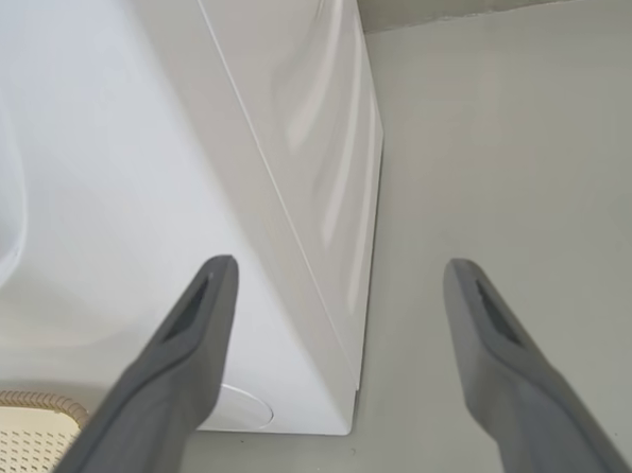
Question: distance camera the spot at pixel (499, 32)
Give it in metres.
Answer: Around 0.671 m

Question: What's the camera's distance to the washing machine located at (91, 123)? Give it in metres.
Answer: Around 0.189 m

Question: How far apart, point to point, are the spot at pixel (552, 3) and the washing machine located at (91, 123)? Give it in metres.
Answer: Around 0.682 m

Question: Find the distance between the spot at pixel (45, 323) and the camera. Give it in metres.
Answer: Around 0.323 m

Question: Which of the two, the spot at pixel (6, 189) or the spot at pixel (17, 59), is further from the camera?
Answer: The spot at pixel (6, 189)

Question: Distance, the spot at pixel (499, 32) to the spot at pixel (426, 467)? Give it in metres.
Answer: Around 0.549 m

